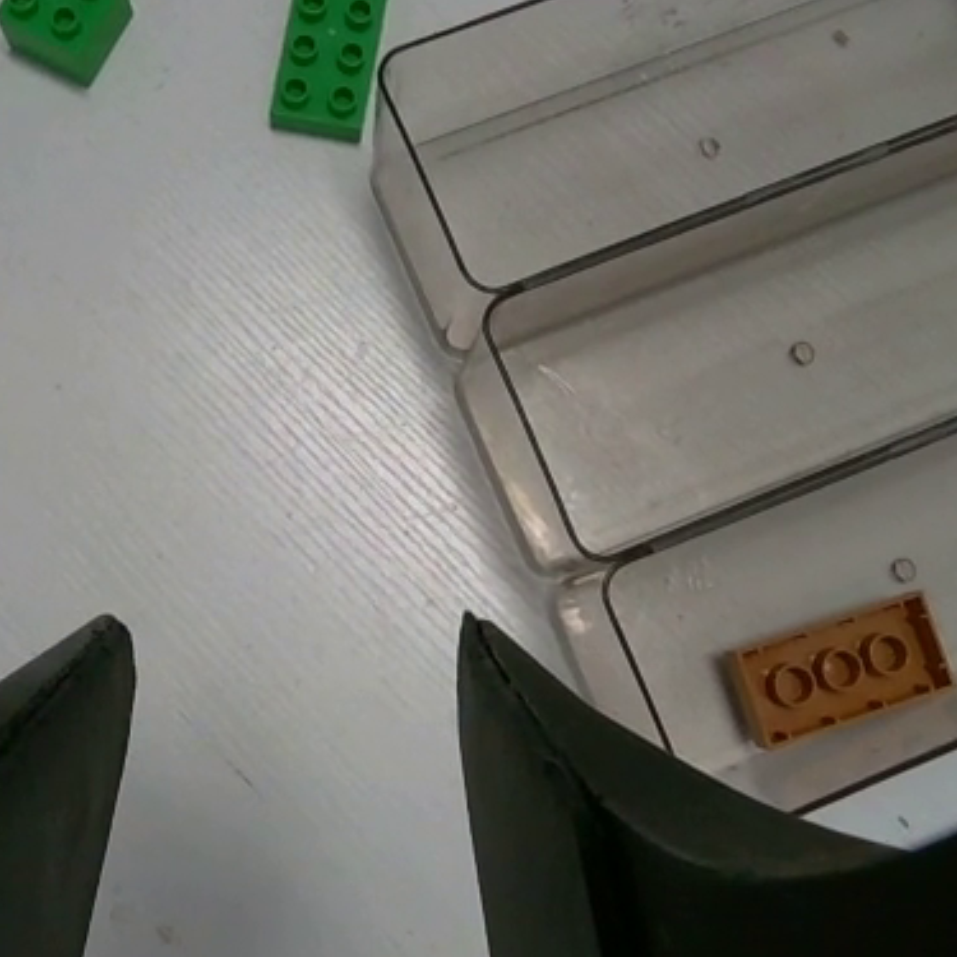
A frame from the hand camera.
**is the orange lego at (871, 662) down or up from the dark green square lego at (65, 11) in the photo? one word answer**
Down

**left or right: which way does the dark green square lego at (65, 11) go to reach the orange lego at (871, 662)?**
Right

